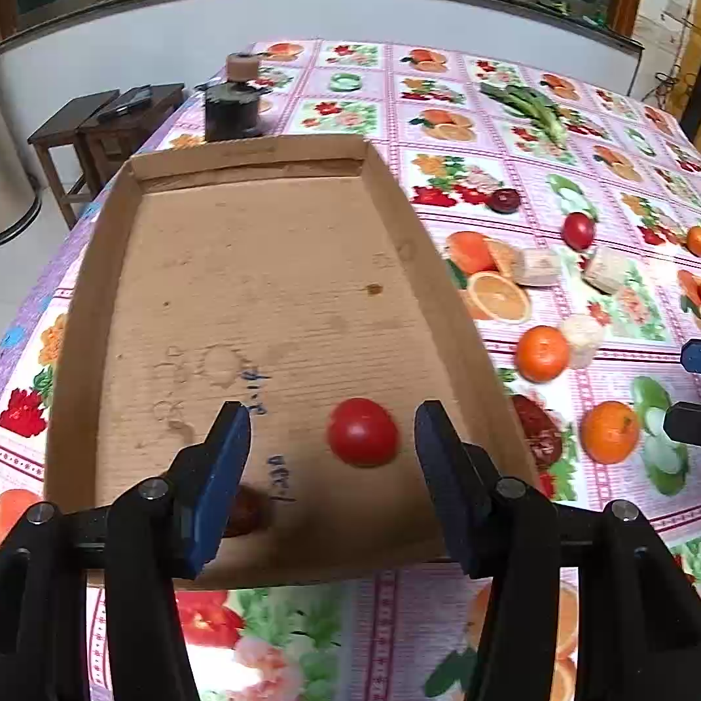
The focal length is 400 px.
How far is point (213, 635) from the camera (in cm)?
12.2
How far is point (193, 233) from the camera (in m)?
0.28
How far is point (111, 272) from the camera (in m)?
0.24
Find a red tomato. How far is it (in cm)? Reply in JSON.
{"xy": [363, 431], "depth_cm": 16.4}
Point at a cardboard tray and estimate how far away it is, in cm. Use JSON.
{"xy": [247, 166], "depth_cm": 32.0}
